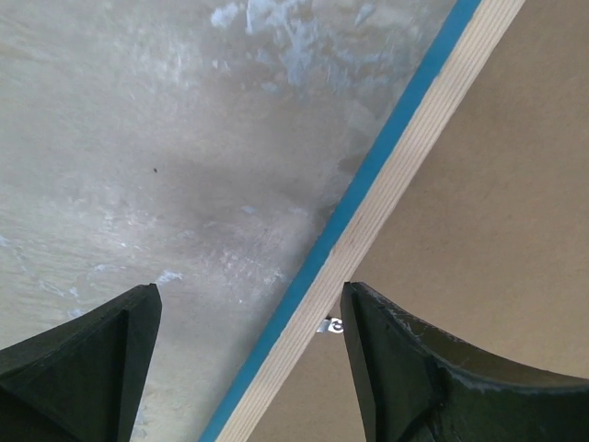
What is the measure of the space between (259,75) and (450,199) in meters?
0.10

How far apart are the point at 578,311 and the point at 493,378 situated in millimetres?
199

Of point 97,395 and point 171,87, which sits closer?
point 97,395

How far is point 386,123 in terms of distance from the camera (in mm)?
174

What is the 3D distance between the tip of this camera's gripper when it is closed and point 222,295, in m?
0.05

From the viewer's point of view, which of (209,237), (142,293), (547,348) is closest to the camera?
(142,293)

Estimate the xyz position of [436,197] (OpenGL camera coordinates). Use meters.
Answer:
(0.066, 0.011, -0.187)

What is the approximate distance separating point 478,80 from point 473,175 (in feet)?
0.14

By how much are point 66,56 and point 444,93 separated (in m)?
0.15

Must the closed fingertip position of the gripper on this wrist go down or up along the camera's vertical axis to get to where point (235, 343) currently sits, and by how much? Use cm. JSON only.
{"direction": "down", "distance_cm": 3.7}

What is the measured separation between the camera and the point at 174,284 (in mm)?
187

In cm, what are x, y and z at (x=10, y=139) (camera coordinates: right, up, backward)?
(-11.6, 3.3, -15.4)

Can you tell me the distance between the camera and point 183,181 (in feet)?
0.56

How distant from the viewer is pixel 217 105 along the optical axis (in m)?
0.16

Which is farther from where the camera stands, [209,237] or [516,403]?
[209,237]

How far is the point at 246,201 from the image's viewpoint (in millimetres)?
177

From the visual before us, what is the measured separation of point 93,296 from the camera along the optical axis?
0.18 meters

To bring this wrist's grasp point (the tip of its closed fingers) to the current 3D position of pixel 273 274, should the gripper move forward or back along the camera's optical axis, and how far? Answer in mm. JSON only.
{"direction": "forward", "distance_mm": 45}

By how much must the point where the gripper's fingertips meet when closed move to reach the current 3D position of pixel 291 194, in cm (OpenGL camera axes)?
(1.5, 3.8, -3.2)

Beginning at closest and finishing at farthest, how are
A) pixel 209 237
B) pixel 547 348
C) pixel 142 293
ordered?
pixel 142 293
pixel 209 237
pixel 547 348

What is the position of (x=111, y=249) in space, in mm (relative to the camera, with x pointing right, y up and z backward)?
(-84, -13, -176)

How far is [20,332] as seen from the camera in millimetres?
185

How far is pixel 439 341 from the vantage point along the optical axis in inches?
3.61

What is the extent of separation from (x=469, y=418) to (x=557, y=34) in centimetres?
17.1

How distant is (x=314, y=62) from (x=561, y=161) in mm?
124

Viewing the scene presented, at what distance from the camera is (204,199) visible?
0.17 meters

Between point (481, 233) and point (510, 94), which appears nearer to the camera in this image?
point (510, 94)
